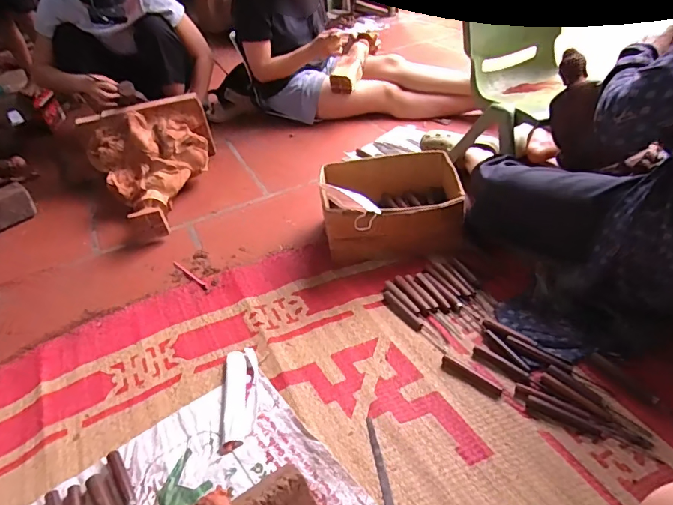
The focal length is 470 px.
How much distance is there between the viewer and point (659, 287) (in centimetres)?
80.5

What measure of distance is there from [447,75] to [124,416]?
155.4cm

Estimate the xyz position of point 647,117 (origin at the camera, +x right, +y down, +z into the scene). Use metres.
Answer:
(0.463, -0.201, 0.699)

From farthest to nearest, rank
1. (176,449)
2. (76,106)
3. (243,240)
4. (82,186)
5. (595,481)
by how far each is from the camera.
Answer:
(76,106), (82,186), (243,240), (176,449), (595,481)

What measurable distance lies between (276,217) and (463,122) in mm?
788

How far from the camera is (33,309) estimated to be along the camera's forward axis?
1145mm

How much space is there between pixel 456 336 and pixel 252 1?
1.38 metres

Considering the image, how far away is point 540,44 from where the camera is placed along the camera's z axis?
125.6 cm

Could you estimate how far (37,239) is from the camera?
1389mm

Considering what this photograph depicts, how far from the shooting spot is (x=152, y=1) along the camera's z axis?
1583 mm

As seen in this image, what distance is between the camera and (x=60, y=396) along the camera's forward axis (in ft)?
3.03

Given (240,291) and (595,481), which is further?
(240,291)

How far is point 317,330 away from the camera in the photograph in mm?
994

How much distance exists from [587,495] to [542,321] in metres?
0.34

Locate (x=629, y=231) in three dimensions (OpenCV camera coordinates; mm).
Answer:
(520, -38, 834)

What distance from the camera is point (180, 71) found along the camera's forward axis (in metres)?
1.79

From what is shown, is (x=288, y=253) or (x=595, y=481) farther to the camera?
(x=288, y=253)

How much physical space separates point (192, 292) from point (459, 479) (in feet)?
2.38

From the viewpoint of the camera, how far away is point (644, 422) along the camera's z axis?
0.75m

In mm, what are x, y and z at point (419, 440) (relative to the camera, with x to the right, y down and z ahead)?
(138, 312, 781)

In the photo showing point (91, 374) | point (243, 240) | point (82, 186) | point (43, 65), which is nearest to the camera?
point (91, 374)

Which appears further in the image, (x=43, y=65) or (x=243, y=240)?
(x=43, y=65)

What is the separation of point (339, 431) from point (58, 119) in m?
2.02
